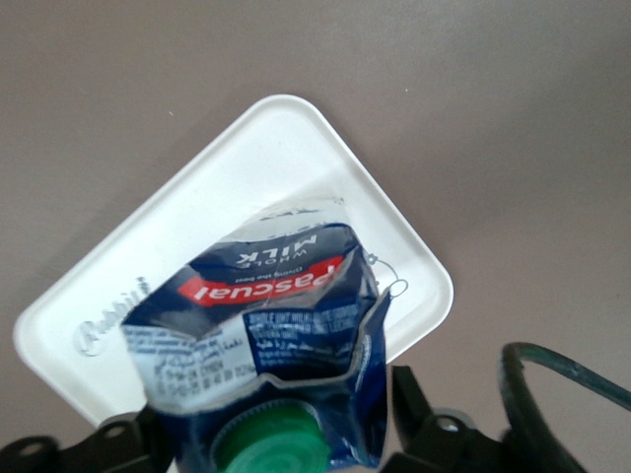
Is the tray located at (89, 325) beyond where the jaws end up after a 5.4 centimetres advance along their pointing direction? Yes.
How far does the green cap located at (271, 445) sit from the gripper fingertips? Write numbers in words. Seven centimetres.
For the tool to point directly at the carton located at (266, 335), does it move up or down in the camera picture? Up.
